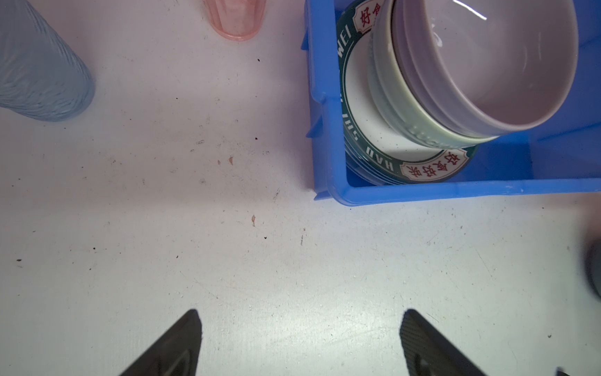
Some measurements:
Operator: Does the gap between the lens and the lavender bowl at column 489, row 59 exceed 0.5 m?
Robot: no
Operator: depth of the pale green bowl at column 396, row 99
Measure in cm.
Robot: 19.2
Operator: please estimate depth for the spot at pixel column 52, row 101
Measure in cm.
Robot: 19.4
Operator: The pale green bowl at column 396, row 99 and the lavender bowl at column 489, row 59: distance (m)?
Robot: 0.117
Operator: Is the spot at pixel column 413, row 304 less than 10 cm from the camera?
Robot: no
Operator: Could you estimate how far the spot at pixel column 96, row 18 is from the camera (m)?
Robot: 0.235
